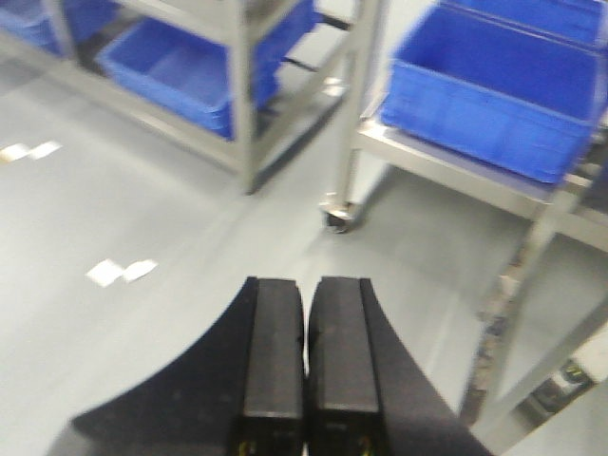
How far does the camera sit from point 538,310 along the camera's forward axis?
1191 millimetres

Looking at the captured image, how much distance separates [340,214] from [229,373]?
3.928ft

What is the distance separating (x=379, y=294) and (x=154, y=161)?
81.3cm

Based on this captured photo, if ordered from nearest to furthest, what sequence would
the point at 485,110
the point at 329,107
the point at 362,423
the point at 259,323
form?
the point at 362,423
the point at 259,323
the point at 485,110
the point at 329,107

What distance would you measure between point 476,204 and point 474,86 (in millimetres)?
629

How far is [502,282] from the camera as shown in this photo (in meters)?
1.049

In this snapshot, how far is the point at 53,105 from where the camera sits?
1.640 meters

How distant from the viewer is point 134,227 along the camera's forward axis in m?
1.314

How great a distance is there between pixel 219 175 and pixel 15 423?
82.2 centimetres

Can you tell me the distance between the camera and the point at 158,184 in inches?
56.40

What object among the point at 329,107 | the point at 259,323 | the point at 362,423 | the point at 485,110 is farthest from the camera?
the point at 329,107

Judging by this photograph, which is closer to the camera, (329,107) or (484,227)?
(484,227)

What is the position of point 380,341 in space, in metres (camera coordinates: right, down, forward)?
(0.018, 0.028, 0.097)

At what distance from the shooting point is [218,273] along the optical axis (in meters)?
1.231

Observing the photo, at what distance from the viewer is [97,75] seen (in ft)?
4.916

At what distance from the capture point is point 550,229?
93.1 centimetres

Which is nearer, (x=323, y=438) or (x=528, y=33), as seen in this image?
(x=323, y=438)

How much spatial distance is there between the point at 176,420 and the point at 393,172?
152.2cm

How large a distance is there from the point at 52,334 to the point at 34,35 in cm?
96.9

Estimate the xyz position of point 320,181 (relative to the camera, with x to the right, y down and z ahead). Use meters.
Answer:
(0.082, -0.082, 1.503)

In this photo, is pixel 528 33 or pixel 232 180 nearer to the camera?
pixel 528 33

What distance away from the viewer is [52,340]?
3.521 ft

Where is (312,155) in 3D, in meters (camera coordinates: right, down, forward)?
(0.058, -0.177, 1.584)
